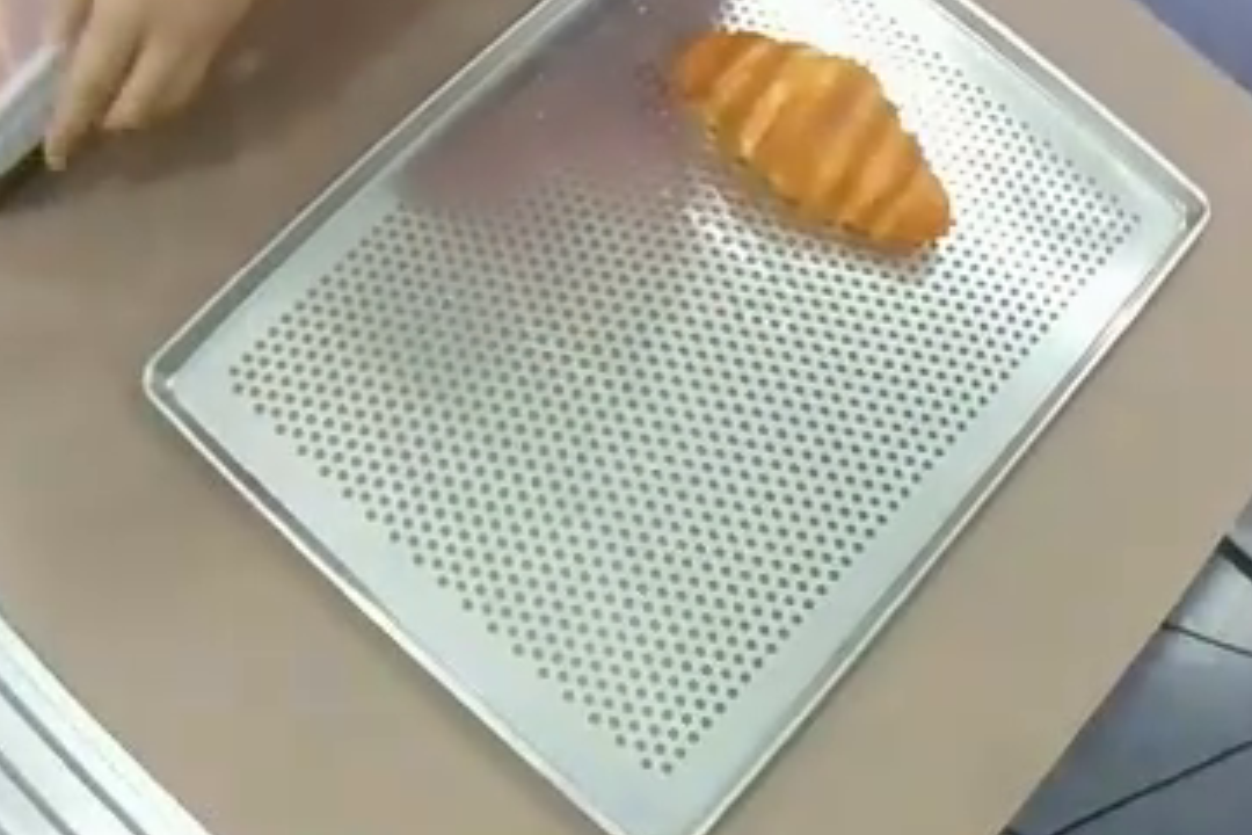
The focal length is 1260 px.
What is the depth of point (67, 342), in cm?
51.3
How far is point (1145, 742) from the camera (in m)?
1.453
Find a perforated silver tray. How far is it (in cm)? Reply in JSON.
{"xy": [631, 440], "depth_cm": 52.9}
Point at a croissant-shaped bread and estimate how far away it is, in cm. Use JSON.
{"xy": [791, 109], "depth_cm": 52.3}
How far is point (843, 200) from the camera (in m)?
0.538
